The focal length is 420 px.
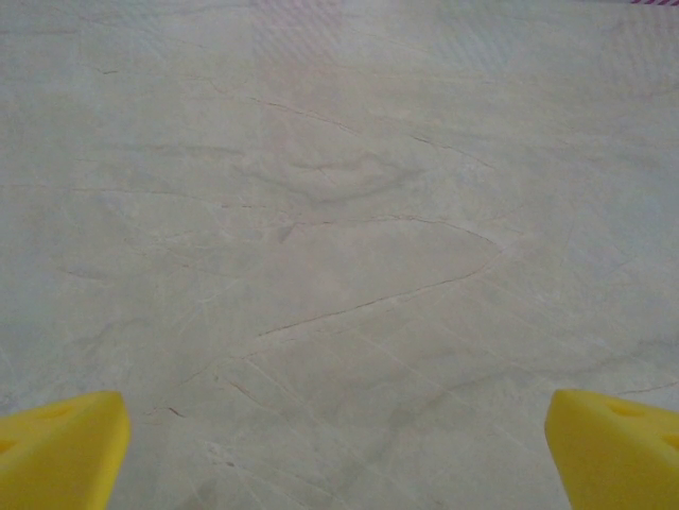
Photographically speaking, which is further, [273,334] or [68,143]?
[68,143]

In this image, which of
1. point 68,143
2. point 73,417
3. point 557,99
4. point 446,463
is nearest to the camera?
point 73,417

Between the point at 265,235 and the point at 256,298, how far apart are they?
0.111 feet

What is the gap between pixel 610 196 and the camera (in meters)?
0.22

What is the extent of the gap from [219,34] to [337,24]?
0.09 meters

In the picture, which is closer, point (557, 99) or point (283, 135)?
point (283, 135)

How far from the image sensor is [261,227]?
0.648 feet

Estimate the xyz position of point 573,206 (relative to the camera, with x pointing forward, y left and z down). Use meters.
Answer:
(0.218, -0.127, -0.026)

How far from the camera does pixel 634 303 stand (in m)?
0.18

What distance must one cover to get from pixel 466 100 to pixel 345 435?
0.730ft

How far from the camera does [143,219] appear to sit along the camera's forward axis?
197 mm

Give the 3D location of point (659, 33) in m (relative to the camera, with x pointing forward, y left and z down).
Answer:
(0.344, -0.271, -0.185)

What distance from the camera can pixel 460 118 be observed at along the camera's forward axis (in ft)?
0.85

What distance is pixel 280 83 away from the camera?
271 millimetres

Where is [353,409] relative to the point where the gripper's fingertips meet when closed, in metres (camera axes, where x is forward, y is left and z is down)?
(0.057, -0.007, 0.020)

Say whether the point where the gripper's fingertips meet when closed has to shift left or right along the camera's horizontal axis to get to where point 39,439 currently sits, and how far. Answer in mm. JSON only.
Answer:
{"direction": "left", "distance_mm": 50}

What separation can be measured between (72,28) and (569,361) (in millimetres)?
376

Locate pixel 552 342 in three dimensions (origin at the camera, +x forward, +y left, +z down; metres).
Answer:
(0.170, -0.090, 0.035)

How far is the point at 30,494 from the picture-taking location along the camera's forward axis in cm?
6.6

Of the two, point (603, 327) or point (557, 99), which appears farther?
point (557, 99)

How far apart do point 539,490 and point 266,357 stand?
0.10 metres

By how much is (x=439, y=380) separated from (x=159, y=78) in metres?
0.25

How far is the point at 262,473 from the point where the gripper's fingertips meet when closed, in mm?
61

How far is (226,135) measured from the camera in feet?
0.78

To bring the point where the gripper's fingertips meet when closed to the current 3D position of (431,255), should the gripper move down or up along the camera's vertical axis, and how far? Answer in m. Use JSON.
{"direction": "up", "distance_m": 0.036}

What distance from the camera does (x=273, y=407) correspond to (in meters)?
0.15

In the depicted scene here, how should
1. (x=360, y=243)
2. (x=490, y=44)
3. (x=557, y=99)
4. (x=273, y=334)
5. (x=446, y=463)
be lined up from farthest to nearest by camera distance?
(x=490, y=44) > (x=557, y=99) > (x=360, y=243) > (x=273, y=334) > (x=446, y=463)
